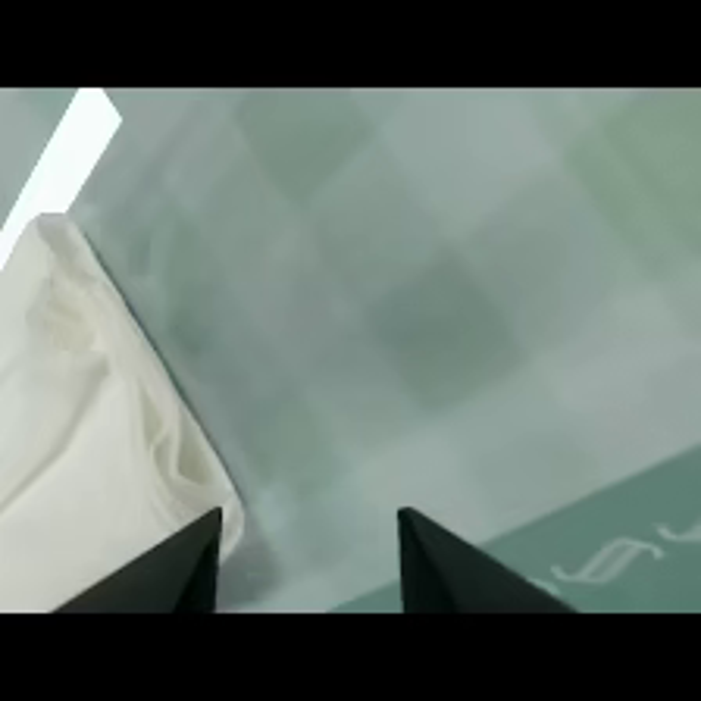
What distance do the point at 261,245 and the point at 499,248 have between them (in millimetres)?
89

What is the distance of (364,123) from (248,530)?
0.169 meters

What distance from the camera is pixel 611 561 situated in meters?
0.218

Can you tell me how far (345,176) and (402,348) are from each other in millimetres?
60

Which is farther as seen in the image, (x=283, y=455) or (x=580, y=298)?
(x=283, y=455)

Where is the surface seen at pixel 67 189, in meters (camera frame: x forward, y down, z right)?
(0.313, -0.087, -0.103)

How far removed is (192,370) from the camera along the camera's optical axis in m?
0.299

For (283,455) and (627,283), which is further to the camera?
(283,455)

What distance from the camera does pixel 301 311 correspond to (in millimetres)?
260

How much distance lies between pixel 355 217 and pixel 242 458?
0.369ft

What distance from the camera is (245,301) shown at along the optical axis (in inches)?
10.76

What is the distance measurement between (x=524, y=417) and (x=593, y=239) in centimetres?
5.7

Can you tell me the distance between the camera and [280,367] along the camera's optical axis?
0.272 metres

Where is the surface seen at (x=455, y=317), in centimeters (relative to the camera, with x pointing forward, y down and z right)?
(22.6, -2.3, 4.8)

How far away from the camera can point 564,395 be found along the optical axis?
21.3cm

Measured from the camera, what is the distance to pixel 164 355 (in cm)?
30.8

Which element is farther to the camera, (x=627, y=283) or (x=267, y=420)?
(x=267, y=420)

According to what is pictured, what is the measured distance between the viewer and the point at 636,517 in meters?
0.211

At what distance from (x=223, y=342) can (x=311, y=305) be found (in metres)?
0.046

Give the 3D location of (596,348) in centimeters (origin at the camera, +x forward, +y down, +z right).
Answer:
(20.5, -1.2, 8.3)

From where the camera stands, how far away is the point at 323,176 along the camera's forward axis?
0.788 feet
